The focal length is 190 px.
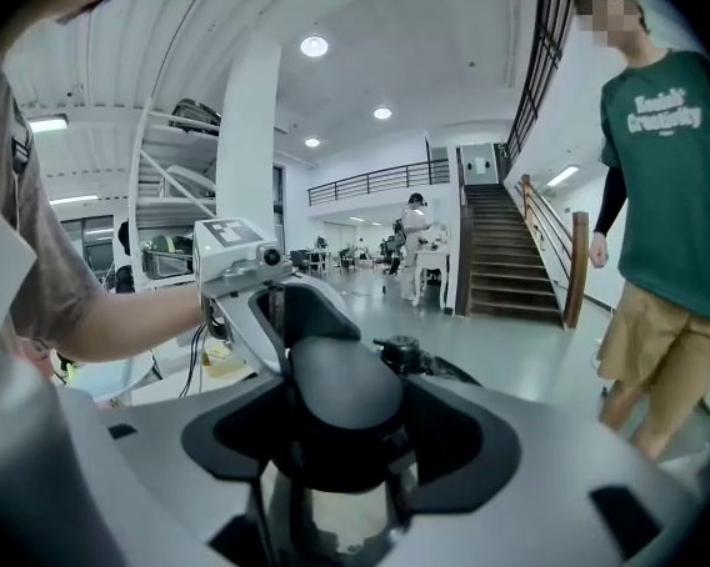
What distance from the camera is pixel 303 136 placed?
560.3 centimetres

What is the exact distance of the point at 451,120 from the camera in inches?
177.87

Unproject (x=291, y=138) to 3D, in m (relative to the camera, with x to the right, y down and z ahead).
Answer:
(-2.189, -5.201, 5.502)

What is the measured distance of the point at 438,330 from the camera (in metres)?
1.826

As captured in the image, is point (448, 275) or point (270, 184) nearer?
point (270, 184)

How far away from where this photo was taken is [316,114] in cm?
456.3

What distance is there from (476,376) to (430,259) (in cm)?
160.0

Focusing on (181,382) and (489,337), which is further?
(489,337)

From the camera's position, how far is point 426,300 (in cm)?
279.3

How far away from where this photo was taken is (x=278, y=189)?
6173 mm

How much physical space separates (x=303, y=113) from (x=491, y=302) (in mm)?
6734

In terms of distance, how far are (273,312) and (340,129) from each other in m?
7.458

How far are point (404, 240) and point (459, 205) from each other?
3.218 feet

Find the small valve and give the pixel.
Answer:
(403, 347)

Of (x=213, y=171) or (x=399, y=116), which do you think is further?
(x=399, y=116)

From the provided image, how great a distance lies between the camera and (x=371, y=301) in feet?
9.332

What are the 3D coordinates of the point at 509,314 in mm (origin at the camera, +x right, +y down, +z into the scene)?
(1912, 376, 1969)

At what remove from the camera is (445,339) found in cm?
164.5
